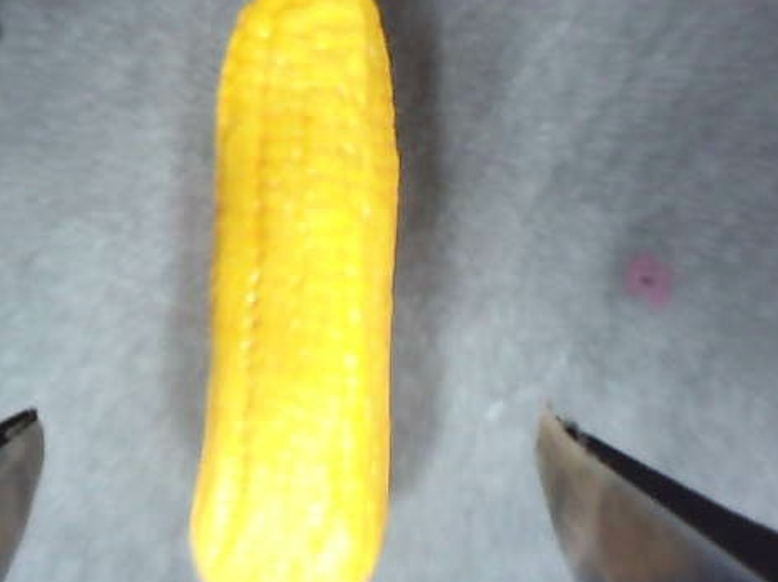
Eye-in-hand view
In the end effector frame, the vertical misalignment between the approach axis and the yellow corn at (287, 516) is 2 centimetres down.
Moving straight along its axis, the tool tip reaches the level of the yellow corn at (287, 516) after 1 centimetre.
